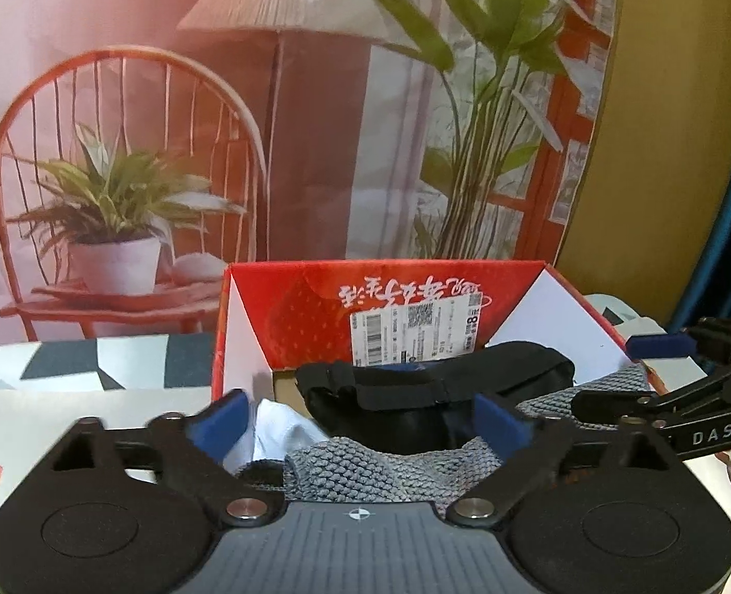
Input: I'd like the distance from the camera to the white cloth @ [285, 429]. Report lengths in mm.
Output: 208 mm
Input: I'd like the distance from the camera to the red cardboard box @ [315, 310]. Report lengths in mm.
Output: 328 mm
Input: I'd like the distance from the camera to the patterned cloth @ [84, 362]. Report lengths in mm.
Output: 343 mm
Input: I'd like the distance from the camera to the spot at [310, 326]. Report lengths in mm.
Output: 336 mm
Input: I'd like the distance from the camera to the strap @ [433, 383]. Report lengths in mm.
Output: 288 mm
